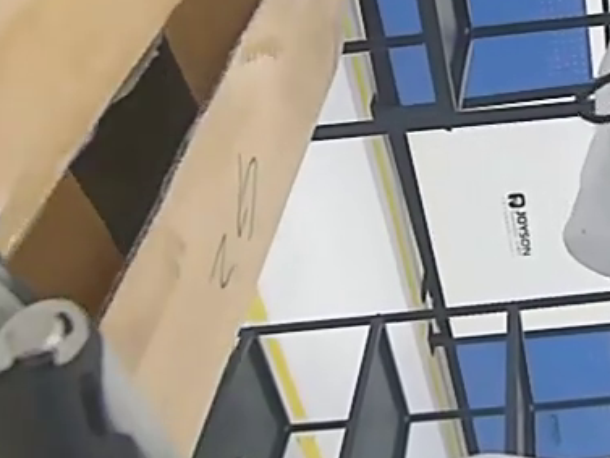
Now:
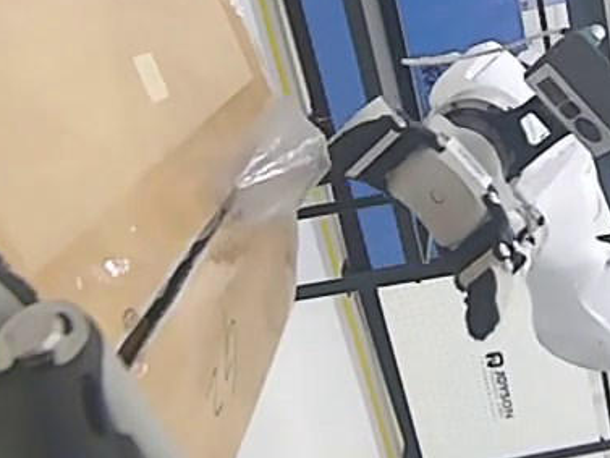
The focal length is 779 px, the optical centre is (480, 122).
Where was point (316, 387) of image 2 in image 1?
[339, 208]
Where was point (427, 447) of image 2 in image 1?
[446, 275]
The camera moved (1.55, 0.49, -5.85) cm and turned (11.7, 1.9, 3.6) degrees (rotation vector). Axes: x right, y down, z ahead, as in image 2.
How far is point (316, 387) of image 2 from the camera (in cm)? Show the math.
Match in image 1: (339, 208)
Lens distortion: small
Corrected for the turn = (339, 208) rotated by (-11.7, -1.9, -3.6) degrees = (316, 386)
Parallax in y = 386 - 387 = -1 px, too small to triangulate
Depth by eye ≈ 295.0 cm
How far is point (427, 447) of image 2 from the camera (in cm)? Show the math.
Match in image 1: (446, 275)
Lens distortion: small
Corrected for the turn = (446, 275) rotated by (-11.7, -1.9, -3.6) degrees = (433, 453)
Parallax in x = 433 - 427 = 6 px, too small to triangulate
Depth by eye ≈ 360.1 cm
